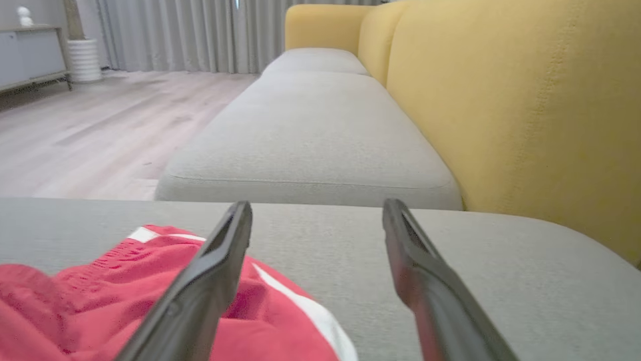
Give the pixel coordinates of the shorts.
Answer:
(105, 304)

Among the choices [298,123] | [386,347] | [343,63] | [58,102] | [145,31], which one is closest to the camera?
[386,347]

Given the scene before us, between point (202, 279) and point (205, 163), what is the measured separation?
1.764ft

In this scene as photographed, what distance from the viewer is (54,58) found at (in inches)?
91.87

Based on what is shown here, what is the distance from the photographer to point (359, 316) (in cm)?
25.9

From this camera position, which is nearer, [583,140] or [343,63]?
[583,140]

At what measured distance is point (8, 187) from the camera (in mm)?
1150

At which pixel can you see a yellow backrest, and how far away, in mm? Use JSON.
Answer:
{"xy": [551, 84], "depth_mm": 455}

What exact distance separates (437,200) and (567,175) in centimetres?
19.0

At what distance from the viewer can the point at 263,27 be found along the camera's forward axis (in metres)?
3.298

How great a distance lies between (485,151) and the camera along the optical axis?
1.856 feet

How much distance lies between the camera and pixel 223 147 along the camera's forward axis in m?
0.626

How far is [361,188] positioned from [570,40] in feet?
1.153

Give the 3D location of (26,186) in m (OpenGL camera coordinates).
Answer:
(-1.089, -0.021, -1.165)

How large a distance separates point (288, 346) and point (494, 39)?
60.4 cm

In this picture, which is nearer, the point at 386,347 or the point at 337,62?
the point at 386,347

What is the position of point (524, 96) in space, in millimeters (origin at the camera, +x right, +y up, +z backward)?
(300, 124, -487)

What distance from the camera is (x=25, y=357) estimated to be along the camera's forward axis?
5.99 inches

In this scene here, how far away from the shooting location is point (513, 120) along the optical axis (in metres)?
0.506
